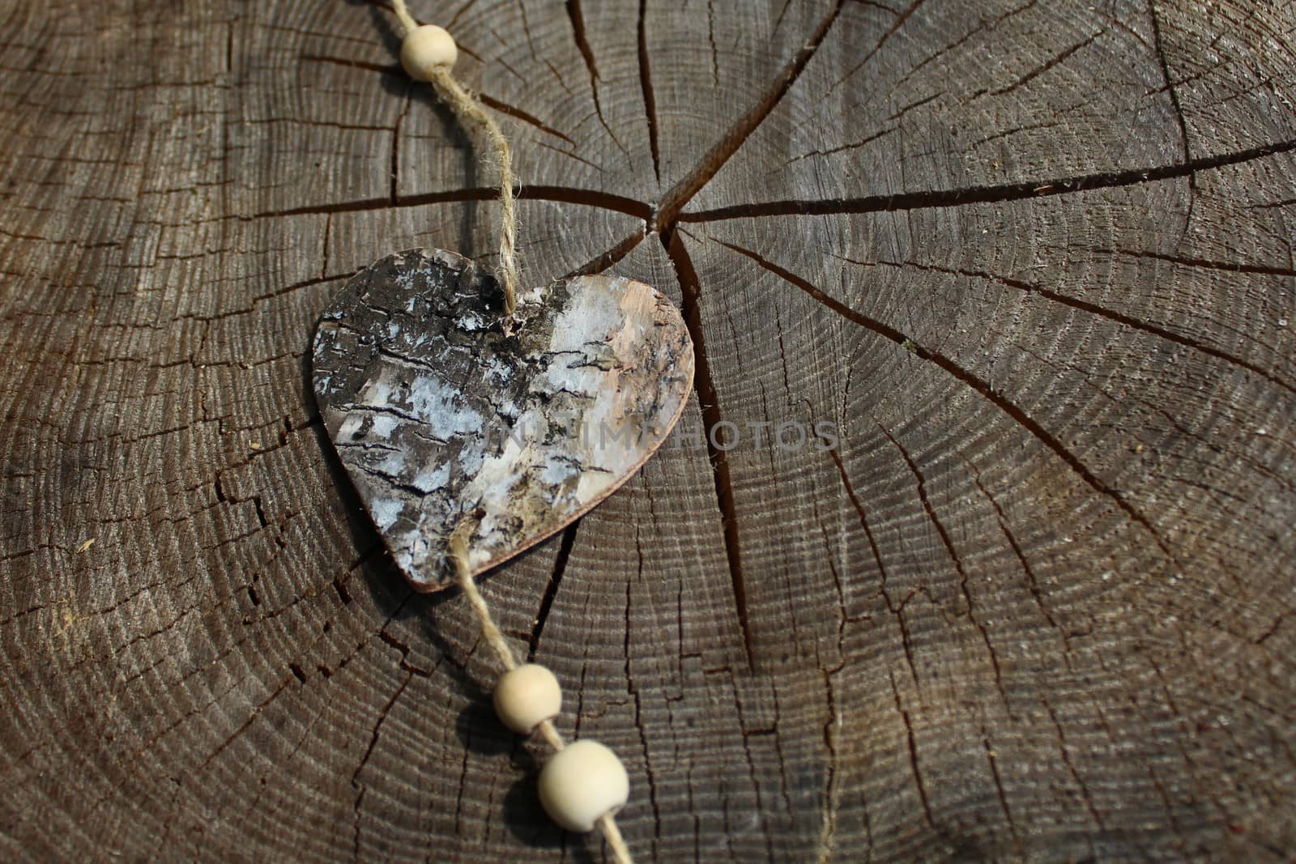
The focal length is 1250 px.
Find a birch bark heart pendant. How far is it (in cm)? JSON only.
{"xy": [492, 402], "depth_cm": 23.9}
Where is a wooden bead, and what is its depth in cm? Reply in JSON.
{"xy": [583, 785], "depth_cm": 20.6}
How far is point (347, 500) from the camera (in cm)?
23.8
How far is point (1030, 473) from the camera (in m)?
0.230
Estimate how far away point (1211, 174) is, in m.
0.251
